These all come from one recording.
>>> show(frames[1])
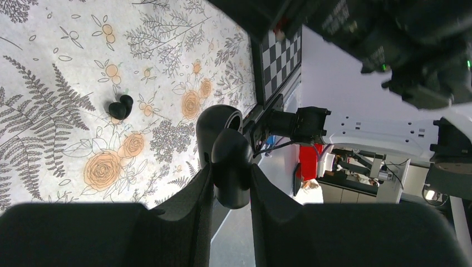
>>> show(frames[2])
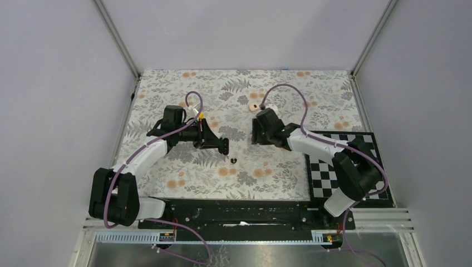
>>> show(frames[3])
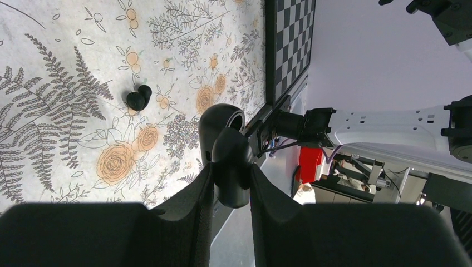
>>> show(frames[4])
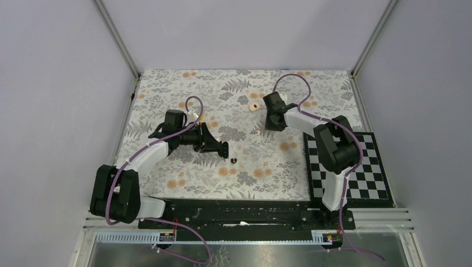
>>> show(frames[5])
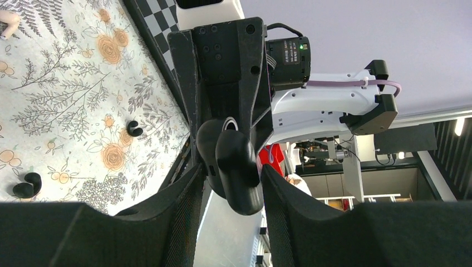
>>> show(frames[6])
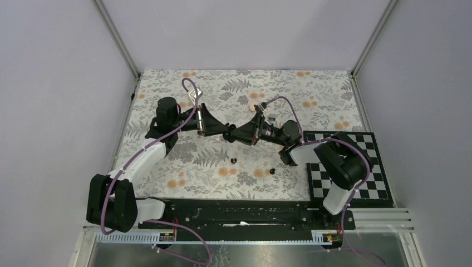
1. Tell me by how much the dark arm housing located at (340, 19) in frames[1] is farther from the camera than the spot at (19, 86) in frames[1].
53mm
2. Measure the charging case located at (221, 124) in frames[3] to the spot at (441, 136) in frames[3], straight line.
402mm
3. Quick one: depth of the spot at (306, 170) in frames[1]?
1041mm
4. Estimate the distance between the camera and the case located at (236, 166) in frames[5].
128mm
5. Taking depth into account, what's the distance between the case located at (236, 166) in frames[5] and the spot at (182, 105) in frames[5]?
431mm
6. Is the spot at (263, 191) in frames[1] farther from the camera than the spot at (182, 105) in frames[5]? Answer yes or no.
no
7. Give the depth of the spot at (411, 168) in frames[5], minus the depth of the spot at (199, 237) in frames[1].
4292mm
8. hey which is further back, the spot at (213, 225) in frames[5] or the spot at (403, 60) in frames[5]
the spot at (403, 60) in frames[5]
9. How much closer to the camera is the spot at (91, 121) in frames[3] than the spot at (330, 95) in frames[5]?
168mm
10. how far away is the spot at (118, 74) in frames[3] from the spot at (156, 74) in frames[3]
44mm
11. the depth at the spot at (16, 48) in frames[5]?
261mm
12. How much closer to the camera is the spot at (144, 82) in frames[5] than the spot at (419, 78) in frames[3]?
231mm
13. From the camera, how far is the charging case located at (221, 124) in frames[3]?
139mm
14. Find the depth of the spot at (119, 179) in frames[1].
258mm
